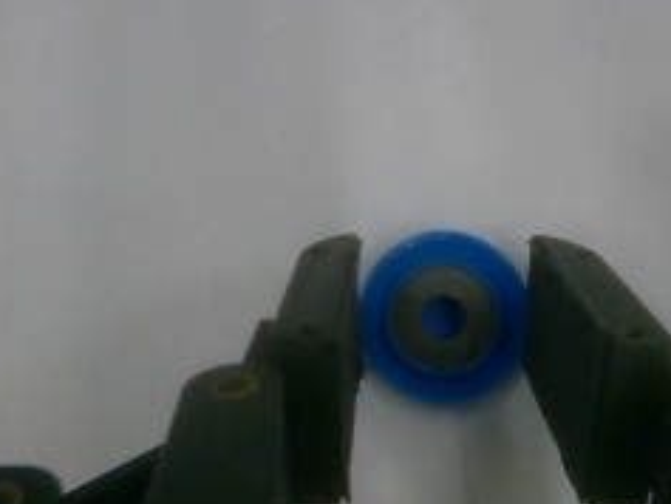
Checking: how far is the white table at <75, 89> from the blue wheel at <440, 315>?
[1] 9.0 cm [2] 5.5 cm [3] 14.7 cm
1

Is the blue wheel at <440, 315> nearer than 6 cm to the camera or not?
[1] No [2] Yes
1

Would you say the white table at <75, 89> lies more than 30 cm from where the camera is?
[1] No [2] Yes
1

From where this photo was taken, how far away is the point at <420, 494>?
[1] 42.1 cm [2] 21.2 cm [3] 5.4 cm [4] 10.7 cm
4

The point at <256, 375> is it farther from camera than the point at <270, 250>?
[1] Yes [2] No
2

Which one is less deep in the scene, the point at <383, 329> or the point at <176, 304>?
[1] the point at <383, 329> [2] the point at <176, 304>
1

